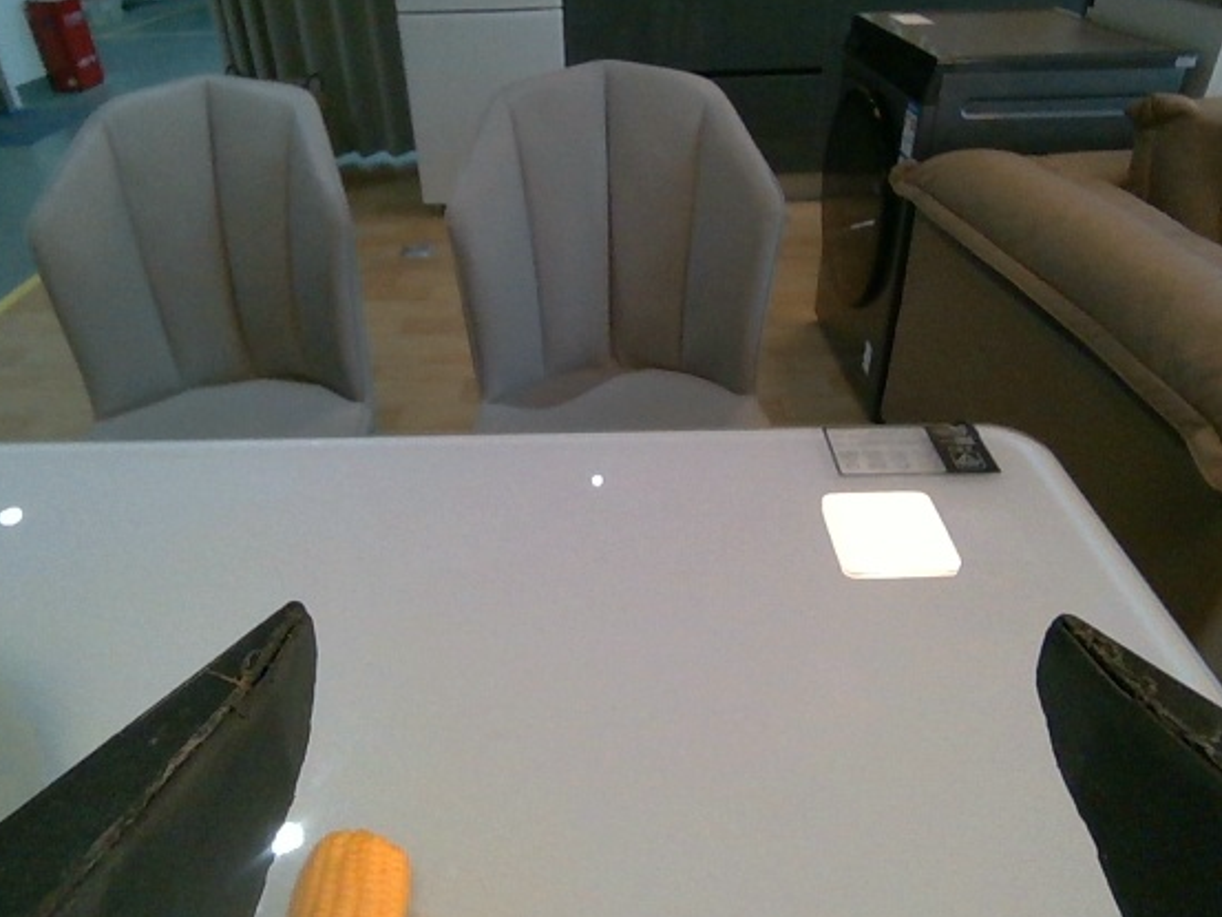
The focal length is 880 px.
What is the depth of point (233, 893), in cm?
8.2
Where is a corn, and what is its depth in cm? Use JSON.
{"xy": [354, 880], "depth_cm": 38.4}
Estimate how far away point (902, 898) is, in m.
0.434
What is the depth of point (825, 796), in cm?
48.4
